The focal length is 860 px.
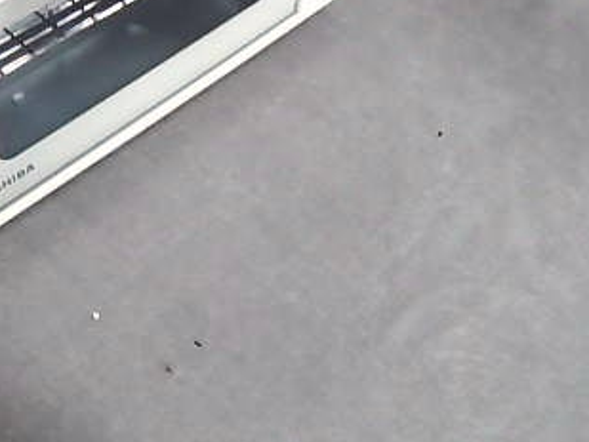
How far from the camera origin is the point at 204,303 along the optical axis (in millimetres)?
523

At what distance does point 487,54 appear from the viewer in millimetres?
694

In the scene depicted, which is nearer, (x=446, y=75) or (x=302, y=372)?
(x=302, y=372)

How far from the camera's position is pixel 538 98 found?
2.209ft

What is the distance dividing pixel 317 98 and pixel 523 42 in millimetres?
183

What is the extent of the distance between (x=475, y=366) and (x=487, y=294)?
0.06 metres

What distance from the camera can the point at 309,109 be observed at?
632 millimetres

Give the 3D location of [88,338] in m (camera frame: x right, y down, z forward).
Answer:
(-0.120, 0.068, 0.497)

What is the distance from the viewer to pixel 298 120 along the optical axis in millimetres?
624

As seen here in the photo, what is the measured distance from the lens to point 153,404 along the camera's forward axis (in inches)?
18.84

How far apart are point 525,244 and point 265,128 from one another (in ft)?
0.64

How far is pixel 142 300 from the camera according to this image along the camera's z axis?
1.699ft

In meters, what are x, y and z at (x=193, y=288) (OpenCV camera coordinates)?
(-0.062, 0.042, 0.529)

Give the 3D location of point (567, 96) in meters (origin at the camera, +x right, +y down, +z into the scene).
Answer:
(0.205, -0.093, 0.679)

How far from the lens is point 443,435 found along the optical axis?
49.5 centimetres

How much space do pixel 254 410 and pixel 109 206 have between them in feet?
0.55

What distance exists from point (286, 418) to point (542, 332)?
0.579ft

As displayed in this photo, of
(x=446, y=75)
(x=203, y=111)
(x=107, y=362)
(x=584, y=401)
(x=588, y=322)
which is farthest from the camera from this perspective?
(x=446, y=75)

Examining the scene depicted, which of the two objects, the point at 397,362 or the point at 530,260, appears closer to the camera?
the point at 397,362

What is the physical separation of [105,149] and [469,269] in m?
0.25

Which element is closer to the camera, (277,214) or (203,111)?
(277,214)

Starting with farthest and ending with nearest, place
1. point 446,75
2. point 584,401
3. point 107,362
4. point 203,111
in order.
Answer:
point 446,75 → point 203,111 → point 584,401 → point 107,362

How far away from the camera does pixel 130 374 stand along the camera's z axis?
48.8cm
